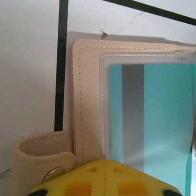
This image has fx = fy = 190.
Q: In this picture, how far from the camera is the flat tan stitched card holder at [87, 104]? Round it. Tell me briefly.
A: The flat tan stitched card holder at [87, 104] sits about 3 inches away.
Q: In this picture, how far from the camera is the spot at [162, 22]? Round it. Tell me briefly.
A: The spot at [162, 22] sits about 4 inches away.
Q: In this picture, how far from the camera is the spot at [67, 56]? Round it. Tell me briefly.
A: The spot at [67, 56] sits about 3 inches away.
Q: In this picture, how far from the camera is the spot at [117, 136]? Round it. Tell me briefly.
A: The spot at [117, 136] sits about 4 inches away.
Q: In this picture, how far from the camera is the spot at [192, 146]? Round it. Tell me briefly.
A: The spot at [192, 146] sits about 5 inches away.
